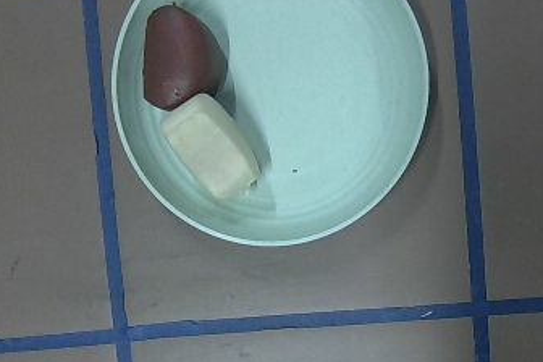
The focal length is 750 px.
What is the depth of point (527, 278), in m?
0.488
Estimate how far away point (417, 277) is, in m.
0.493
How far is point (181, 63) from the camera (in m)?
0.450
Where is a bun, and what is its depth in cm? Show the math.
Pixel: (212, 146)
Edges: (182, 105), (242, 194)
Apparent span = √((242 − 182)² + (194 − 105)²) = 107 px
Physical span ≈ 6.4 cm
Depth = focal length × physical span ÷ apparent span = 750 × 6.4 ÷ 107 = 44.9 cm
